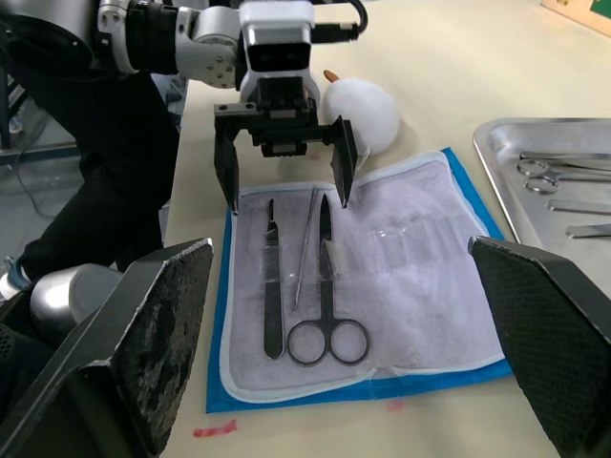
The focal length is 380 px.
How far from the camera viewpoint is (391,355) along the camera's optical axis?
187 millimetres

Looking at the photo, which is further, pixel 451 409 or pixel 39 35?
pixel 39 35

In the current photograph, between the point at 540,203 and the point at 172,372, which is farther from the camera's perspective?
the point at 540,203

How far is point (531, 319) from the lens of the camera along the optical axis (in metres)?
0.073

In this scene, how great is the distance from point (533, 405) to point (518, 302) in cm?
2.0

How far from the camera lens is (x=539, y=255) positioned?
75 millimetres

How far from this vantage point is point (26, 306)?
0.355 meters

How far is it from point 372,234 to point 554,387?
179 mm

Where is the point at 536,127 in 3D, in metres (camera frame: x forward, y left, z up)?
(0.312, -0.195, 0.083)

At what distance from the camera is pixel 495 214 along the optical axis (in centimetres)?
25.4

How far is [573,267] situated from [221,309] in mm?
179

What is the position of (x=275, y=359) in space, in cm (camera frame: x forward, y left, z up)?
(18.8, 1.5, -6.8)

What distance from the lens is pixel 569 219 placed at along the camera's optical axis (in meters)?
0.253

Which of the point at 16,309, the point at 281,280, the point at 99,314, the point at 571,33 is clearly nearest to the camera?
the point at 99,314

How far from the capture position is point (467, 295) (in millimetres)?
209

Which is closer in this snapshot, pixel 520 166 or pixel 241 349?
pixel 241 349

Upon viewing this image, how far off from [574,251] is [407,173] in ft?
0.393

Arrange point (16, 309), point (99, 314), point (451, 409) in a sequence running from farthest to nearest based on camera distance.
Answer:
1. point (16, 309)
2. point (451, 409)
3. point (99, 314)

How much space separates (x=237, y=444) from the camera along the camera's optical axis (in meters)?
0.165

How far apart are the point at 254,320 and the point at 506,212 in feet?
0.600

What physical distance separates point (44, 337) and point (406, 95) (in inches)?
16.67

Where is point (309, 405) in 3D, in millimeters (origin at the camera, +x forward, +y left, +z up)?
(175, -2, -85)

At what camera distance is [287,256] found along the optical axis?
0.234 meters
